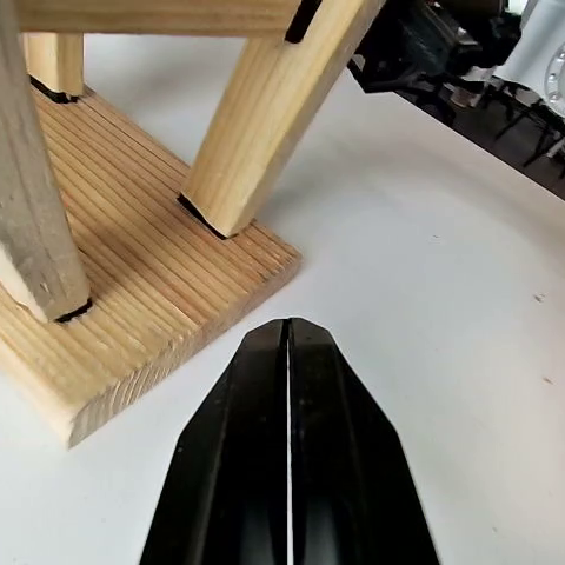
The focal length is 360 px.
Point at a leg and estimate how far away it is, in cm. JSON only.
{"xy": [280, 82], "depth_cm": 15.3}
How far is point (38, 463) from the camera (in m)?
0.137
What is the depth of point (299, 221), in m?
0.259
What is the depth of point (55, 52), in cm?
21.7
